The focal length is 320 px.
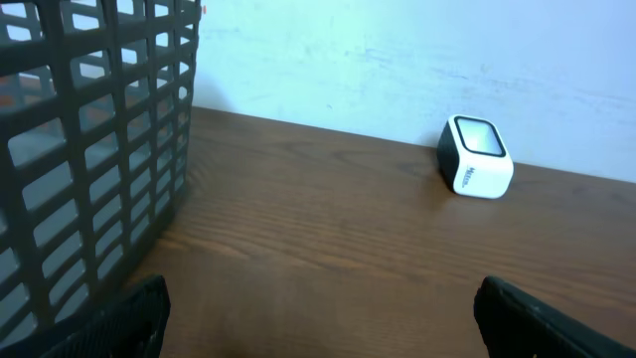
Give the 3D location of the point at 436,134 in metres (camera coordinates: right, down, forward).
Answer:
(0.219, -0.085, 0.605)

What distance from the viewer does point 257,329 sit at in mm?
258

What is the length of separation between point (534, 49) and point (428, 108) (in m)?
0.184

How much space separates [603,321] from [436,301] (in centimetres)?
18.1

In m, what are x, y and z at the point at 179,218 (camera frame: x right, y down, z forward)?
(-0.152, 0.041, 0.348)

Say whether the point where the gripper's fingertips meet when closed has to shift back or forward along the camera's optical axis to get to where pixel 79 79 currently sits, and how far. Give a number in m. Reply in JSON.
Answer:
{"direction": "forward", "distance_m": 0.051}

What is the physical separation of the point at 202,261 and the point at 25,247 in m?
0.172

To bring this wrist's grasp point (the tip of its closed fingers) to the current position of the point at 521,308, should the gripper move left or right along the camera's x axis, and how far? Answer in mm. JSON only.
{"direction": "right", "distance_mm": 48}

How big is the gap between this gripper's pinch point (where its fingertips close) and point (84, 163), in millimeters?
145

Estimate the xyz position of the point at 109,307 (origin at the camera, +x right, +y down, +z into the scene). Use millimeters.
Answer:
(-48, 29, 73)

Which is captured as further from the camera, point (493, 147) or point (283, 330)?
point (493, 147)

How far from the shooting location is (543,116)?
0.579 m

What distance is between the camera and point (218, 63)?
1.792 feet

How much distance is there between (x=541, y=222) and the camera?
469mm

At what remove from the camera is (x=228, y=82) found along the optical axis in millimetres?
562

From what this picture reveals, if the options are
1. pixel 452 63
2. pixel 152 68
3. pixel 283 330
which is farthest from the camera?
pixel 452 63

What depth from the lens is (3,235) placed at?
0.422 ft

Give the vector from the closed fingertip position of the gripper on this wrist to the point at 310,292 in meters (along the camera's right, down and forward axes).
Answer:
(-0.008, 0.070, 0.201)

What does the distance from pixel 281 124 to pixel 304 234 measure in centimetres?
29.3

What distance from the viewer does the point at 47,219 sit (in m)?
0.164

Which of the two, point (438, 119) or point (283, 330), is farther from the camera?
point (438, 119)

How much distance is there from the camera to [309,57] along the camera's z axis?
1.756ft

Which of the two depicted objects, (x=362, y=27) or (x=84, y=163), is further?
(x=362, y=27)

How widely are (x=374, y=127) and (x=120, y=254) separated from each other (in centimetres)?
46.6

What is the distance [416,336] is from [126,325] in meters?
0.259

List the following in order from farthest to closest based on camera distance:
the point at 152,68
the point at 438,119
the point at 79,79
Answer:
1. the point at 438,119
2. the point at 152,68
3. the point at 79,79

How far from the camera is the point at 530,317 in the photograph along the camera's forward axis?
0.072 metres
